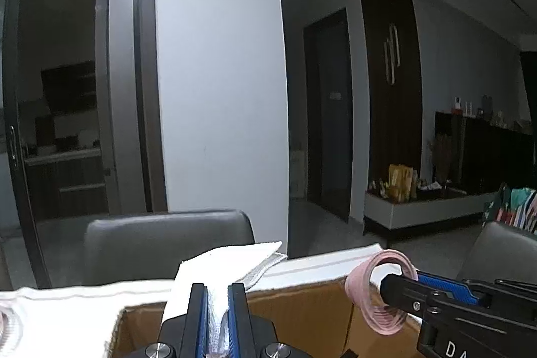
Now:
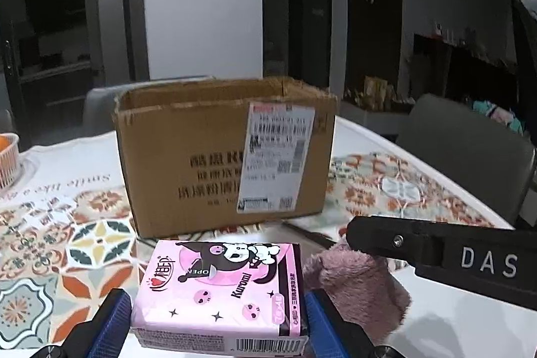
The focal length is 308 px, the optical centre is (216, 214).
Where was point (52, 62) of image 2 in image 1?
[67, 145]
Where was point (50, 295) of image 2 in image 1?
out of view
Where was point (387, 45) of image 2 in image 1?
[409, 128]
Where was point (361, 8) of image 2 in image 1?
[382, 90]
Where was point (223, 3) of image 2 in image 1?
[245, 97]
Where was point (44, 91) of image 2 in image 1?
[58, 174]
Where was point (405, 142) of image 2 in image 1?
hidden
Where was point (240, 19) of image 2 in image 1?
[264, 116]
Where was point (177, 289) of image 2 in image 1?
out of view
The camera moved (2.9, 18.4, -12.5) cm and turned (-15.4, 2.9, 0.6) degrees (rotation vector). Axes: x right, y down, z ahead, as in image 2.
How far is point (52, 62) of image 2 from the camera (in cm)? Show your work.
In image 1: (67, 145)
Lens distortion: too large to triangulate
Depth by eye ≈ 293.3 cm
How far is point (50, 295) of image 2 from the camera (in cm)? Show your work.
In image 1: out of view, so can't triangulate
Depth by eye ≈ 28.0 cm
